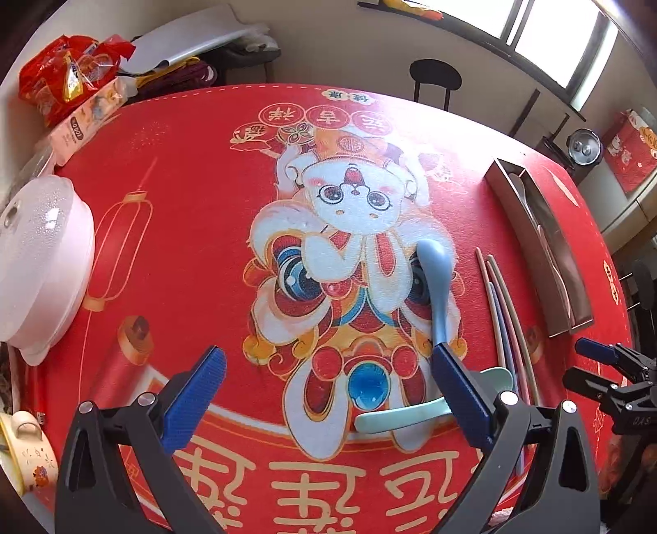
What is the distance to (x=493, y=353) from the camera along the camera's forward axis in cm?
20.5

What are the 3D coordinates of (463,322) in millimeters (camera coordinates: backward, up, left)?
(-217, -48, -133)

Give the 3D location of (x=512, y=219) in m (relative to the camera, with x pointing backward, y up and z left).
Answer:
(-0.285, 0.077, -0.266)

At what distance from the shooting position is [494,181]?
0.311 m

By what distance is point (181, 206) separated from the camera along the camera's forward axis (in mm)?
240

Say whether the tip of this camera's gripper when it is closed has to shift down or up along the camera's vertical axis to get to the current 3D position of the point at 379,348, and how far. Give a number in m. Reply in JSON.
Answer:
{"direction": "down", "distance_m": 0.027}

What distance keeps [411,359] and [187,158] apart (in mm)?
352

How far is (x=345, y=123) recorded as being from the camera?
341 mm

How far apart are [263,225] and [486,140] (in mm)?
494

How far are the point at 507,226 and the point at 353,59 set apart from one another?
1036 mm

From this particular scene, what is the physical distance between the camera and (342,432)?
0.165m

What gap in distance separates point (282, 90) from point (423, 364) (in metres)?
0.490

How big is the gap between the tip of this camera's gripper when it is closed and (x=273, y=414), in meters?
0.089

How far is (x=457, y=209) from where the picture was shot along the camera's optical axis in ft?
0.931

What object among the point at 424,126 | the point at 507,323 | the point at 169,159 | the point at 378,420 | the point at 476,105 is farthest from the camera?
the point at 476,105

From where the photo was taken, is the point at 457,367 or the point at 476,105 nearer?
the point at 457,367

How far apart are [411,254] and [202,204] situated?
226 mm

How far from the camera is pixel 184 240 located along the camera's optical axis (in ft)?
0.729

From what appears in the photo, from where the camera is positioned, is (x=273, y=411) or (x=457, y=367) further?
(x=273, y=411)

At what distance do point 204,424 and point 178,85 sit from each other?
2.436 feet

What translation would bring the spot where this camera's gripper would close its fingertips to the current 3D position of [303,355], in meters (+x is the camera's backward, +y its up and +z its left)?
(-0.059, -0.029, 0.018)

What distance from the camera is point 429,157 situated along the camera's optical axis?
12.93 inches

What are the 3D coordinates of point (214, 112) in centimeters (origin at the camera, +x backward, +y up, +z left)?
(-33.3, 27.1, 18.8)

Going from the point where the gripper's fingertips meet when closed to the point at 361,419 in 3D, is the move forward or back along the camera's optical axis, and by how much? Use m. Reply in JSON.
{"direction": "forward", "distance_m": 0.033}

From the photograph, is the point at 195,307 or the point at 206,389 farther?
the point at 195,307

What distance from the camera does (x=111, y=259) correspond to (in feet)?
0.661

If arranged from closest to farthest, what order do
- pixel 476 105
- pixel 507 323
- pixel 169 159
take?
pixel 507 323 → pixel 169 159 → pixel 476 105
